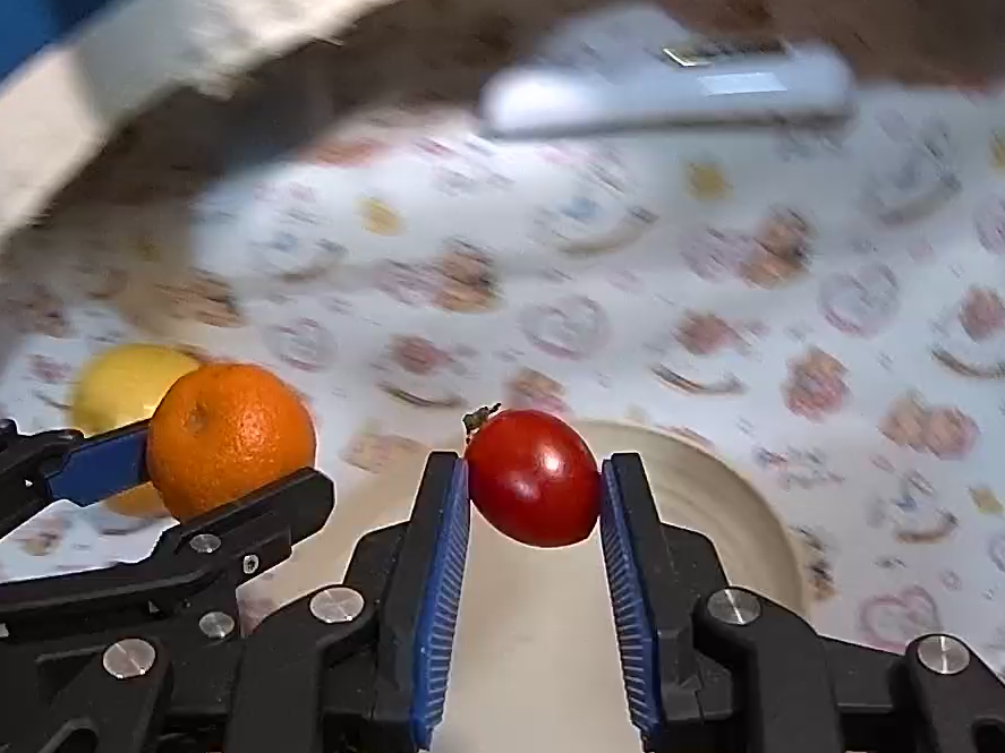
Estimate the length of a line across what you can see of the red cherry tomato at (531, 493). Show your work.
Real size ≈ 2.4 cm
Edge pixels: (531, 411), (531, 545)
Apparent size = 545 - 411 = 134 px
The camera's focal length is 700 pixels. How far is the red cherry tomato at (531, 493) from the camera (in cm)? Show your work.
Depth = focal length · real size / apparent size = 700 · 2.4 / 134 = 12.5 cm
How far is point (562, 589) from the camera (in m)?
0.248
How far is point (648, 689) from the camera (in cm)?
6.8
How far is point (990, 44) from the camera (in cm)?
23.6
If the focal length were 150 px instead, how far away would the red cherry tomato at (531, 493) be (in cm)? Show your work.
Depth = focal length · real size / apparent size = 150 · 2.4 / 134 = 2.7 cm
